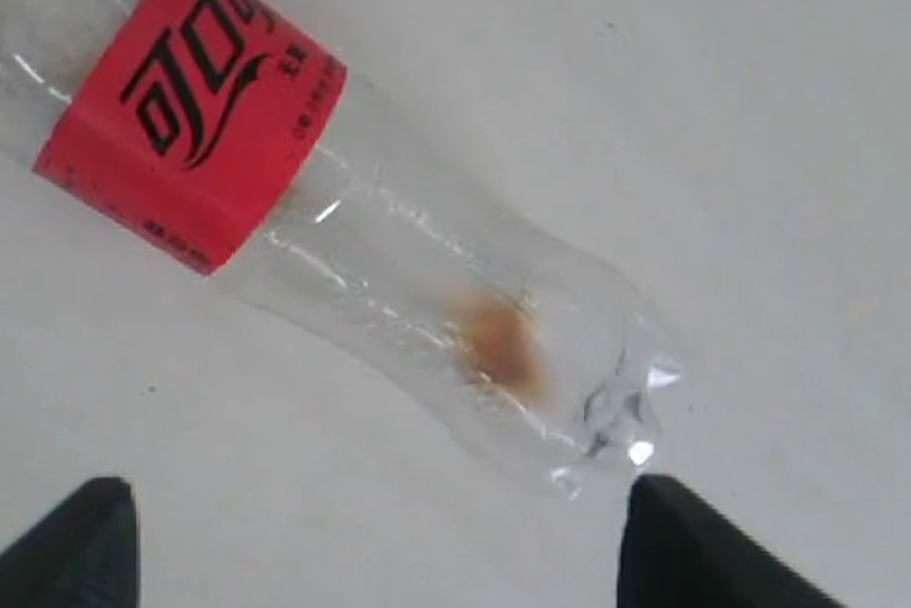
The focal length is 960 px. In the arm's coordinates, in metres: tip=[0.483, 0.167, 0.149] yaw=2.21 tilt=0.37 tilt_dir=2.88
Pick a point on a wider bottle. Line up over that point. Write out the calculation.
Wider bottle: at (125, 69)
Where the gripper would land: (220, 333)
Error right in the image: about -0.027 m
Error up in the image: about 0.064 m
Image right, in the arm's axes = (cos(yaw), sin(yaw)) = (cos(2.21), sin(2.21)) = (-0.597, 0.803)
Image up, in the arm's axes = (-sin(yaw), cos(yaw)) = (-0.803, -0.597)
Move = error right * image right + error up * image up = -0.027 * (-0.597, 0.803) + 0.064 * (-0.803, -0.597) = (-0.035, -0.060) m
Target = tip + move = (0.483, 0.167) + (-0.035, -0.060) = (0.448, 0.107) m
Length of the move = sqrt((-0.035)^2 + (-0.060)^2) = 0.069 m
Lined up before moving (within 0.02 m)? 0.069 >= 0.02, so no
